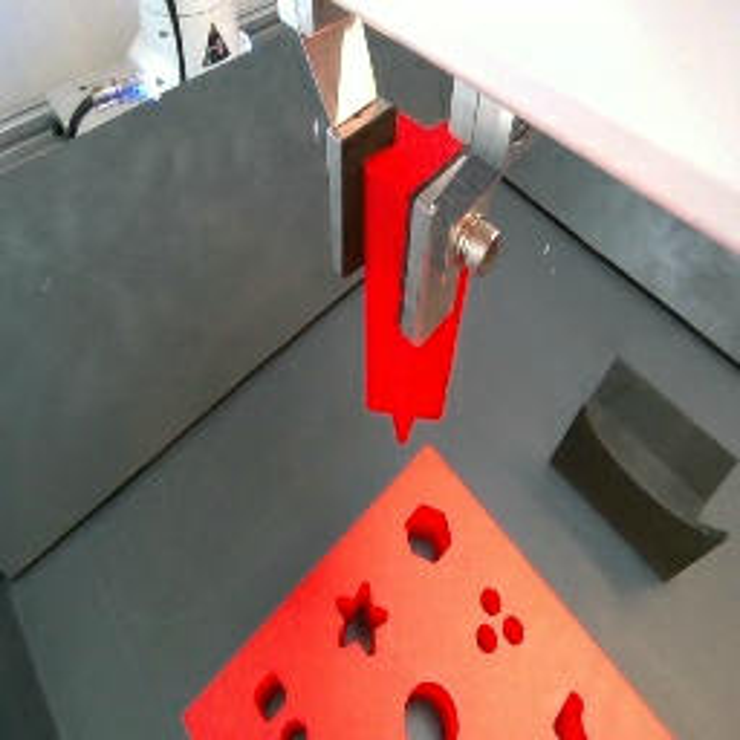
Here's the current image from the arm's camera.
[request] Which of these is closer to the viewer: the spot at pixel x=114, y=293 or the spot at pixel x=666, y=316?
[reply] The nearer one is the spot at pixel x=114, y=293.
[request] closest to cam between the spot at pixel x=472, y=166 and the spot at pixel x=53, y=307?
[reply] The spot at pixel x=472, y=166 is the nearer one.
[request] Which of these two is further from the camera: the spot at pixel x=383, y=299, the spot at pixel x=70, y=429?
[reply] My answer is the spot at pixel x=70, y=429.
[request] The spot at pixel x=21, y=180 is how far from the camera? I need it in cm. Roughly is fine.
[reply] The spot at pixel x=21, y=180 sits about 34 cm away.
